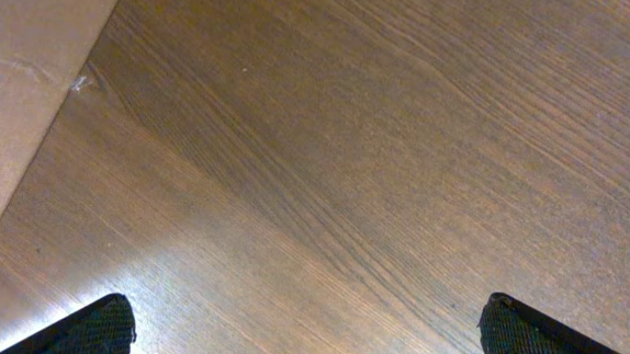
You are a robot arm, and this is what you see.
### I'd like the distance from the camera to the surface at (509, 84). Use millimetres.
It's about 266 millimetres away.

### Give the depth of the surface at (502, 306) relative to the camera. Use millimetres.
It's 86 millimetres away.

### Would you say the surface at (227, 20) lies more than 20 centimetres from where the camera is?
Yes

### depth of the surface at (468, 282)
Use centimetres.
It's about 27.8 centimetres away.

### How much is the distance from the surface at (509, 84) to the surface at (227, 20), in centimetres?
The distance is about 23.0 centimetres.

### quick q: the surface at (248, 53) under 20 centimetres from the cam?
No

